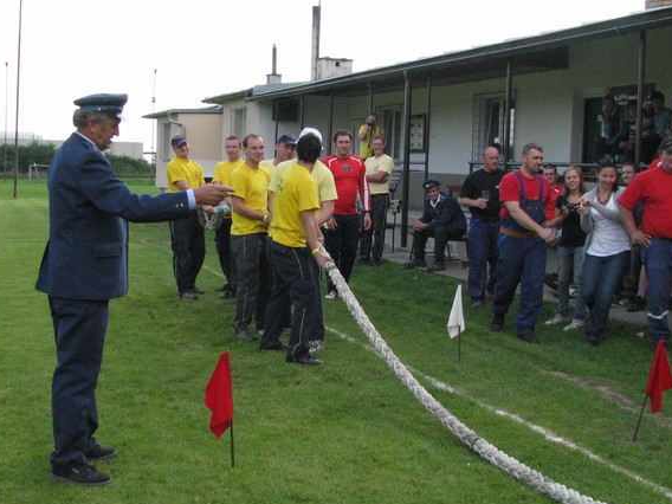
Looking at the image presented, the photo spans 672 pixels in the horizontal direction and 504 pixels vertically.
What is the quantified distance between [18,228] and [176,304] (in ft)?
41.4

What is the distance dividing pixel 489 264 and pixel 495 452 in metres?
7.79

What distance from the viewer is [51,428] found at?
232 inches

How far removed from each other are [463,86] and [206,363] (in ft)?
45.6

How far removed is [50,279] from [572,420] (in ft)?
12.2

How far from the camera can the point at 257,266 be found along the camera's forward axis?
352 inches

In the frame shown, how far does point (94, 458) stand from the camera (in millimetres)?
5306

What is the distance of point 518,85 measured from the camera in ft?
60.1

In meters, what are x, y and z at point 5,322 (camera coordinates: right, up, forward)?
(-3.60, -0.77, 9.64)

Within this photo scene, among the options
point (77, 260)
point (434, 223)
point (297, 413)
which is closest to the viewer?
point (77, 260)

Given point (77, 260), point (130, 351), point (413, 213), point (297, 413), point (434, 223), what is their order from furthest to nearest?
point (413, 213) > point (434, 223) > point (130, 351) > point (297, 413) > point (77, 260)

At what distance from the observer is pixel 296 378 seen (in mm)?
7390

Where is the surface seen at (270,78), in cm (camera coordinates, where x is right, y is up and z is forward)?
(-256, 677, 3484)

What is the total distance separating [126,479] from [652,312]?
18.2 feet

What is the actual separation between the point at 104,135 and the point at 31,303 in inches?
257

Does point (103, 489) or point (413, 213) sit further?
point (413, 213)

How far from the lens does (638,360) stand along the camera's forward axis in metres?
8.40

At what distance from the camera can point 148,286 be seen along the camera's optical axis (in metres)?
12.5

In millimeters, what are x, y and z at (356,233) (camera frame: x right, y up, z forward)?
(249, 223, 10869)

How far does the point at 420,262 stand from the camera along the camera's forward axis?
586 inches

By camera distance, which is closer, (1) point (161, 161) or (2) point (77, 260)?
(2) point (77, 260)

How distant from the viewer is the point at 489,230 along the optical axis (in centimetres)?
1136
